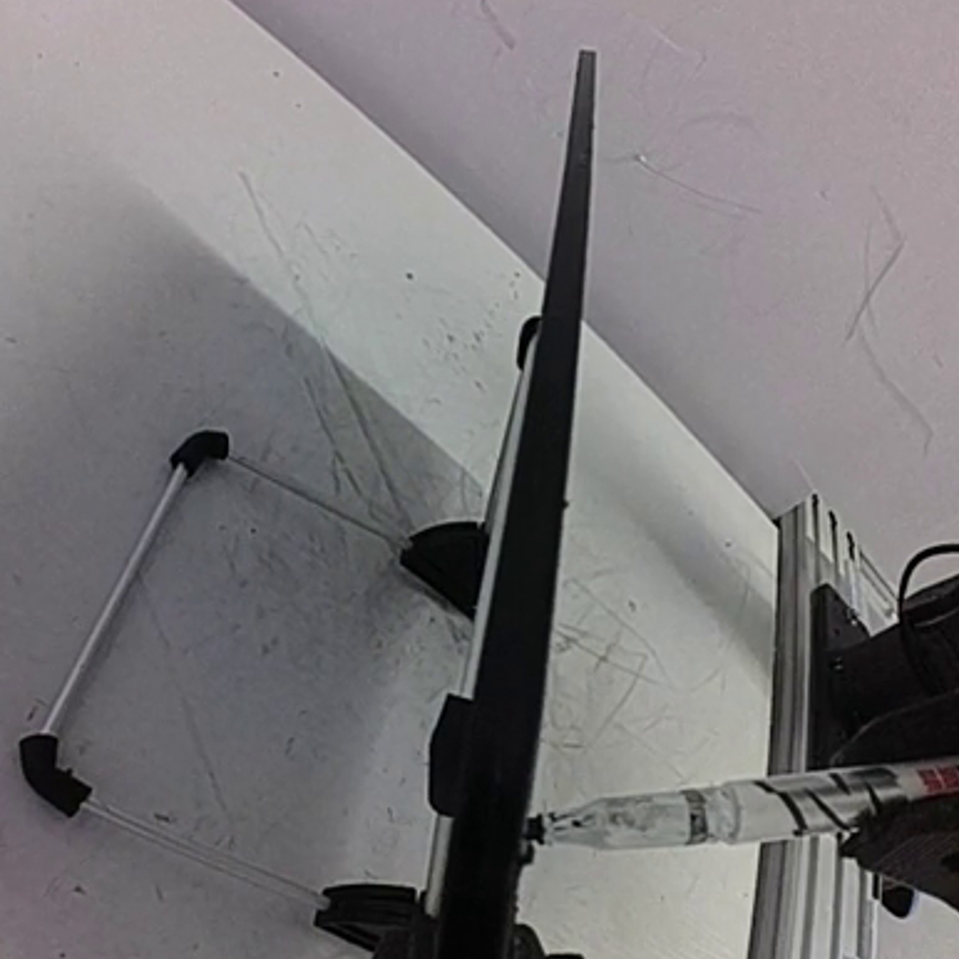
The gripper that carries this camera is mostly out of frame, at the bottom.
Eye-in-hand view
| the marker at (816, 801) left/right of gripper | right |
| the marker at (816, 801) depth from viewpoint | 119 mm |
